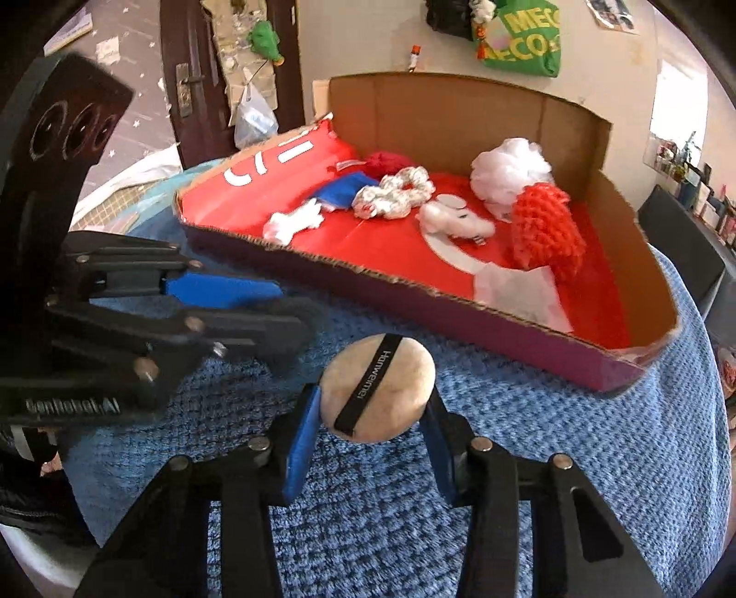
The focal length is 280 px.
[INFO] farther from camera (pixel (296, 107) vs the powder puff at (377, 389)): Pixel (296, 107)
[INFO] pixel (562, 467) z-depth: 6.0 centimeters
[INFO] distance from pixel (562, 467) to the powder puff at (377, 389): 7.1 centimeters
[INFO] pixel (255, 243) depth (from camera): 15.7 centimeters
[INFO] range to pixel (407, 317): 15.4 centimeters
